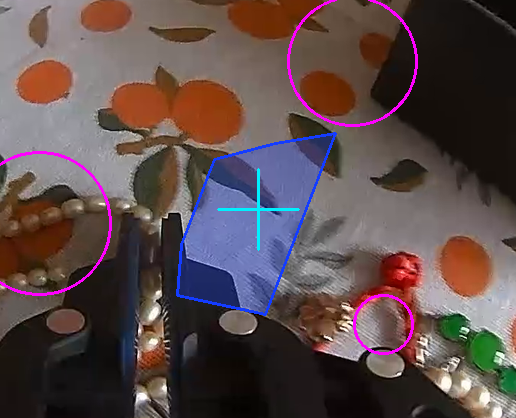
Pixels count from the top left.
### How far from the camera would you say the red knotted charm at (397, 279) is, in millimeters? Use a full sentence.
The red knotted charm at (397, 279) lies at roughly 133 mm from the camera.

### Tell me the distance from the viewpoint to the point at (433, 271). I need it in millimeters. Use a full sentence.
The point at (433, 271) has a depth from the camera of 142 mm.

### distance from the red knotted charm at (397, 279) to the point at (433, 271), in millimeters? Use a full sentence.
Between the red knotted charm at (397, 279) and the point at (433, 271), the distance is 17 mm.

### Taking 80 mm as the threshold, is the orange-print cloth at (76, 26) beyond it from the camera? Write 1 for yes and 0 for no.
1

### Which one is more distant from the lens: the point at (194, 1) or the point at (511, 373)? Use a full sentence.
Measured from the camera, the farther of the point at (194, 1) and the point at (511, 373) is the point at (194, 1).

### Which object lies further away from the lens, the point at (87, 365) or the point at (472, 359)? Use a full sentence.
Of the point at (87, 365) and the point at (472, 359), the more remote from the camera is the point at (472, 359).

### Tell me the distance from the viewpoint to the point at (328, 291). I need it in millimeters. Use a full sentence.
From the lens, the point at (328, 291) is about 134 mm away.

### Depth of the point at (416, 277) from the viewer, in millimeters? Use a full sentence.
The picture puts the point at (416, 277) at a depth of 135 mm.

